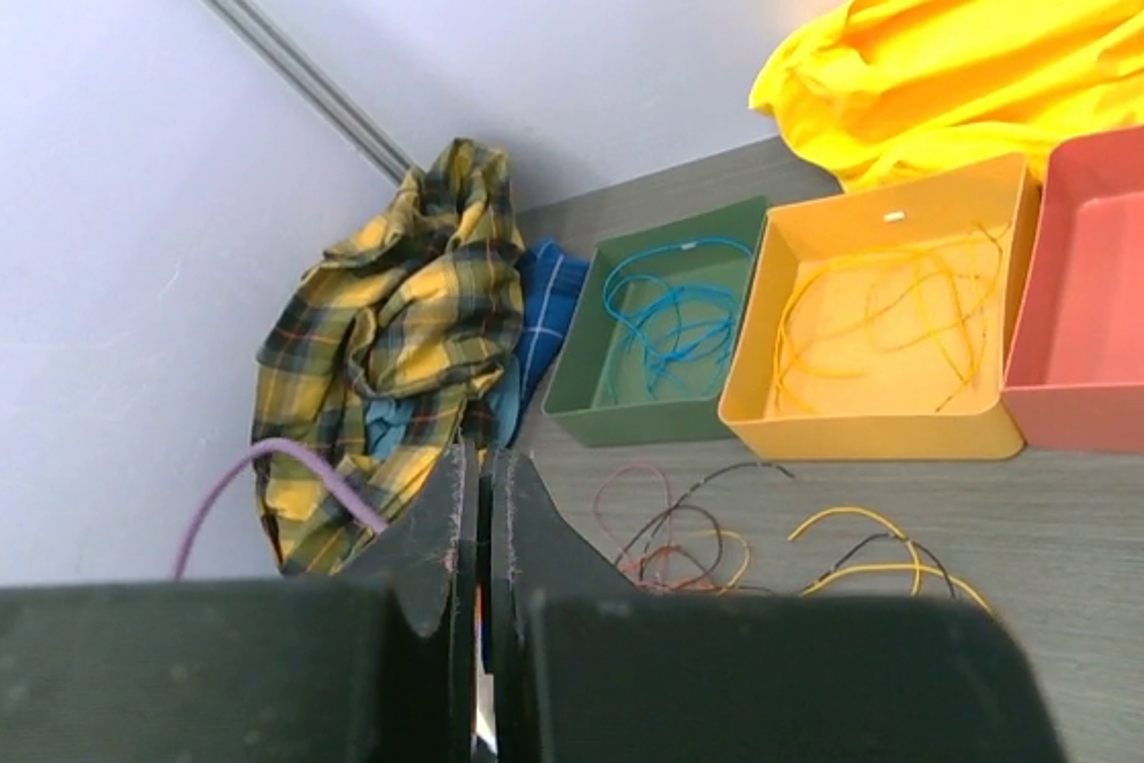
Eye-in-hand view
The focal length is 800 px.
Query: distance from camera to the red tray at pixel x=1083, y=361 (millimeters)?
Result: 480
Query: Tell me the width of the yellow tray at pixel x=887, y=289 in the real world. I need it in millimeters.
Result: 186
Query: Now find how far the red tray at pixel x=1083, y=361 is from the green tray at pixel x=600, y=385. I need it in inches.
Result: 15.0
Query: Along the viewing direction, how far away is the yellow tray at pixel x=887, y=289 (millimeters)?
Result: 606
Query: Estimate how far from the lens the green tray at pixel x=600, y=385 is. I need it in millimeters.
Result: 757
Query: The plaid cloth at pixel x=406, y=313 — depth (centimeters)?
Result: 79.3
